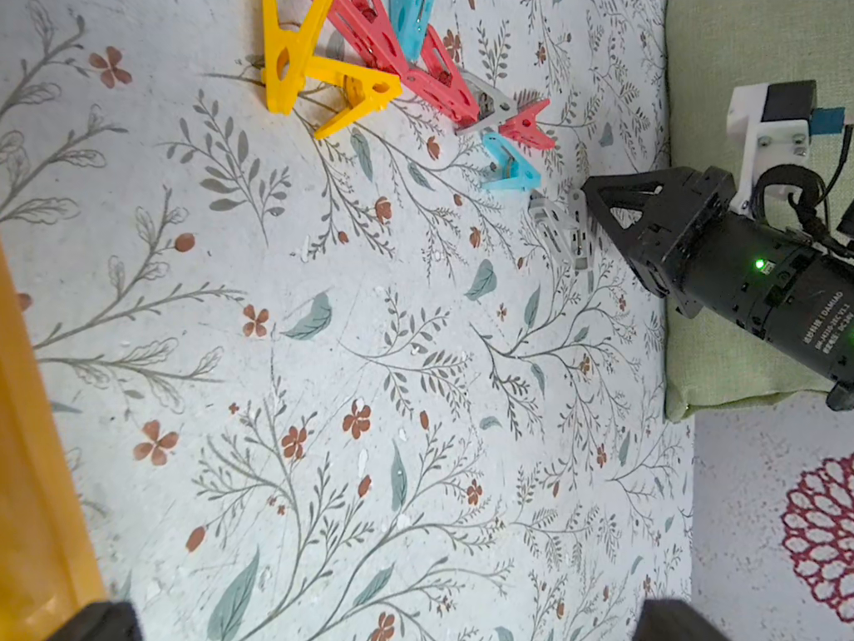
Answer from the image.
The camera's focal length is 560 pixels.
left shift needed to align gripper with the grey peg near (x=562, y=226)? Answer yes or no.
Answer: no
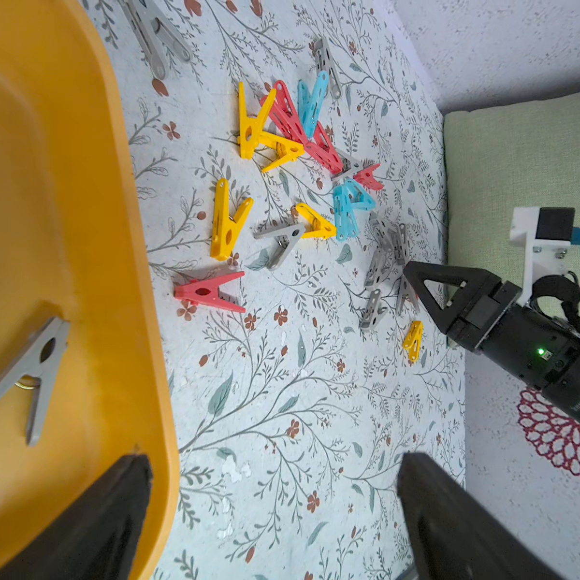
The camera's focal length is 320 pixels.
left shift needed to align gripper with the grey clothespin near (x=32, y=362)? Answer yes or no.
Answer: yes
